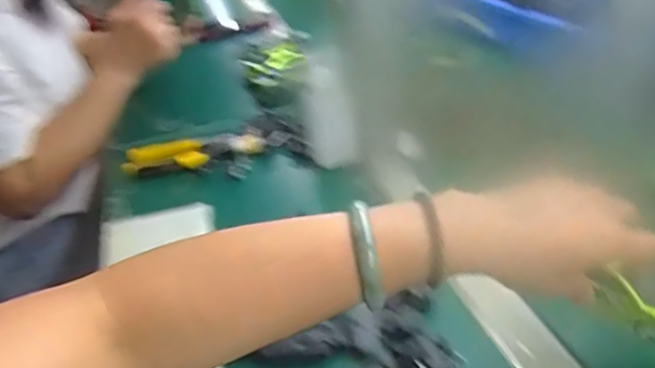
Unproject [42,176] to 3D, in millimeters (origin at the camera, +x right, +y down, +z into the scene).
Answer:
(-362, -10, 780)

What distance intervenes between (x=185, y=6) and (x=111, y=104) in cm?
24.6

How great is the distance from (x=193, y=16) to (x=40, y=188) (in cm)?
34.8

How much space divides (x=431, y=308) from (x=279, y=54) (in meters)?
0.592

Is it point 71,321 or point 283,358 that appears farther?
point 283,358

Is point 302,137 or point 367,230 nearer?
point 367,230

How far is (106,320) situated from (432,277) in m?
0.176

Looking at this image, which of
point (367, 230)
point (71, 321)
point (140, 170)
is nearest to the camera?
point (71, 321)

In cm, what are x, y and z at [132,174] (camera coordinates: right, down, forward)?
(-23.7, -1.1, 74.8)

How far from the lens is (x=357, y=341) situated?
47.3 cm

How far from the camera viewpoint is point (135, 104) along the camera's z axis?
1011mm

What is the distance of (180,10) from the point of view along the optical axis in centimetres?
96.2

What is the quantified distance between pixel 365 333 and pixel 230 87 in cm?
68.4

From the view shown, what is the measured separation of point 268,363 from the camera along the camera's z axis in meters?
0.464

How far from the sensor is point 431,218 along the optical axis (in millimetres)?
347

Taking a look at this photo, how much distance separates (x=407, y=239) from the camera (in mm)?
351

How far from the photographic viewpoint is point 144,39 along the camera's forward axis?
0.811 meters

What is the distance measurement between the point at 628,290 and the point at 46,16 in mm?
905

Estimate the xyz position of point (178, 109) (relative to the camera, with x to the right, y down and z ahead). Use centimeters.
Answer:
(-25.0, -12.4, 102.5)

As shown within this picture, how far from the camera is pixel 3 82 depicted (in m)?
0.762

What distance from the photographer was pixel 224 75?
107.8 cm

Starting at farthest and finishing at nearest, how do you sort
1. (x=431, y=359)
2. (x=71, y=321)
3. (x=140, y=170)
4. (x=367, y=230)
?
(x=140, y=170) → (x=431, y=359) → (x=367, y=230) → (x=71, y=321)

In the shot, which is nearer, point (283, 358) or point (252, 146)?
point (283, 358)
